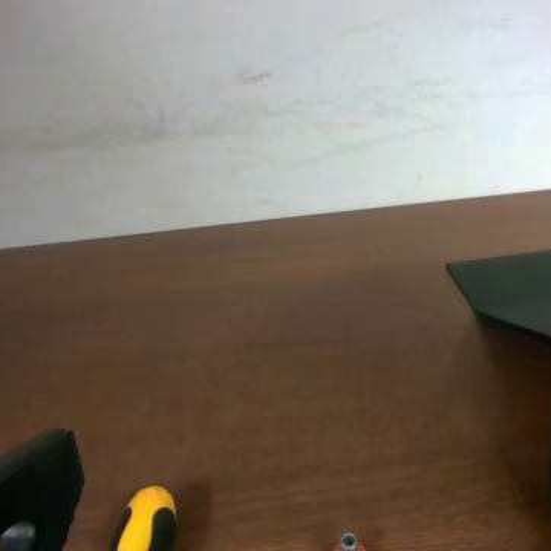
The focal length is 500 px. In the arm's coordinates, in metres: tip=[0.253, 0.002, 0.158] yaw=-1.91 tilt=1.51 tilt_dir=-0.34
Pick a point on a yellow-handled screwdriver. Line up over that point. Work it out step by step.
Yellow-handled screwdriver: at (149, 525)
Spot straight below the gripper: below the image
Error right in the image ≈ -0.093 m
Error up in the image ≈ 0.082 m
Image right, in the arm's axes = (cos(yaw), sin(yaw)) = (cos(-1.91), sin(-1.91)) = (-0.333, -0.943)
Image up, in the arm's axes = (-sin(yaw), cos(yaw)) = (0.943, -0.333)
Move = error right × image right + error up × image up = -0.093 × (-0.333, -0.943) + 0.082 × (0.943, -0.333) = (0.108, 0.060) m
New position = tip + move = (0.253, 0.002) + (0.108, 0.060) = (0.361, 0.062) m
Length of the move = √(0.108² + 0.060²) = 0.124 m
Lined up to begin with (within 0.02 m)? 0.124 ≥ 0.02, so no
